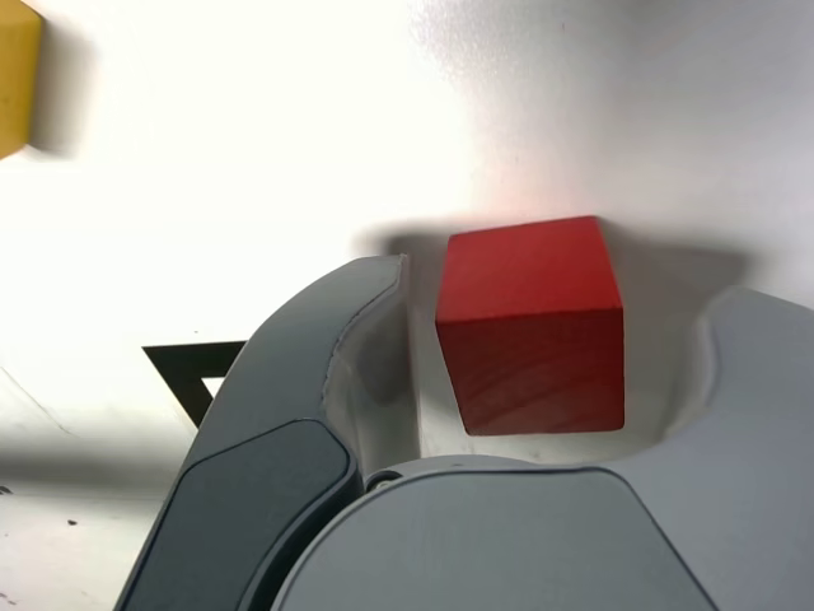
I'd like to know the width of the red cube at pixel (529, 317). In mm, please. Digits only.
38
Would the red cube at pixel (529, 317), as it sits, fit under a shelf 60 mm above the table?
Yes
